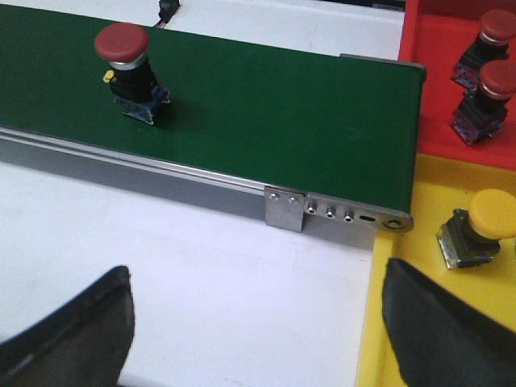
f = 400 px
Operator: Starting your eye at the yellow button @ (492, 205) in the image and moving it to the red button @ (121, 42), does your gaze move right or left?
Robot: Left.
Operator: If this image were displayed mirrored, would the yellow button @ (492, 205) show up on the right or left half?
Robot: Left.
